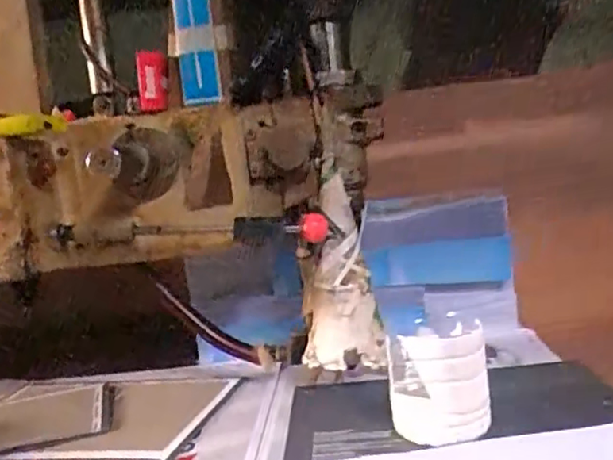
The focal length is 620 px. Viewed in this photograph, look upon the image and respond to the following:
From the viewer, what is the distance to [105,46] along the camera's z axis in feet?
2.263

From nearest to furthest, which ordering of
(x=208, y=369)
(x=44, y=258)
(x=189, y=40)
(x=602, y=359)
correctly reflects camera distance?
(x=44, y=258), (x=189, y=40), (x=208, y=369), (x=602, y=359)

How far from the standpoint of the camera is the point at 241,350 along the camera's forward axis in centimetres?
70.8

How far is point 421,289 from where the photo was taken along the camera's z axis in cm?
82.4

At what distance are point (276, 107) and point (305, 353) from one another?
264mm

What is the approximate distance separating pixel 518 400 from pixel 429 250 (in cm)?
22.5

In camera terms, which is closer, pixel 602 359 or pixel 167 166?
pixel 167 166

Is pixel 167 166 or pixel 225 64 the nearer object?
pixel 167 166

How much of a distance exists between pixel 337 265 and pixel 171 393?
29.4 centimetres

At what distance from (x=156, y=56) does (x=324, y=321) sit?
32.2 cm

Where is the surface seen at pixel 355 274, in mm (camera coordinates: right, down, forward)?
(50, 45, 636)

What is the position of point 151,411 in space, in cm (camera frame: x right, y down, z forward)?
(-19.2, 22.5, 77.3)

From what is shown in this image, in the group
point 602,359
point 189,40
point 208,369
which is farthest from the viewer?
point 602,359

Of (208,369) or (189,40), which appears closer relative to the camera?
(189,40)

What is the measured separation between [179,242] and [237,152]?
0.370 feet

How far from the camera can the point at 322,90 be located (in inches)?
26.02

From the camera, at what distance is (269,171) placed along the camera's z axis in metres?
0.653

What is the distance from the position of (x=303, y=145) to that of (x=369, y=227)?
202mm

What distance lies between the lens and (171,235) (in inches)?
25.45

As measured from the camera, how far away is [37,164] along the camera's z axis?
1.930 feet

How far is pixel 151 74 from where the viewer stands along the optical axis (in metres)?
0.643

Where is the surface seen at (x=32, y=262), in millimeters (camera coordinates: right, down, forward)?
(-253, 30, 577)

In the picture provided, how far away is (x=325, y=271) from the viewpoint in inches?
25.12
